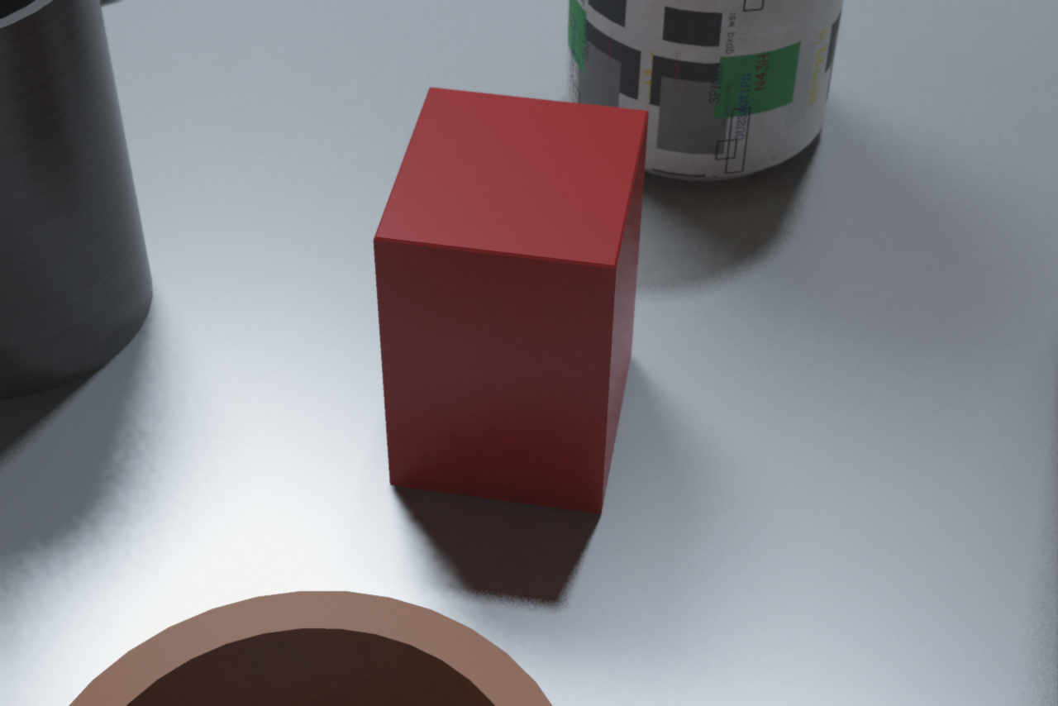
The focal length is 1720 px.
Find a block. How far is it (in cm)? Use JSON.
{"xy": [510, 296], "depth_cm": 34.6}
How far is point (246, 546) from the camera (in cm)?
37.9
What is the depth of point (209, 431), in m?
0.404
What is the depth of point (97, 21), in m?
0.379
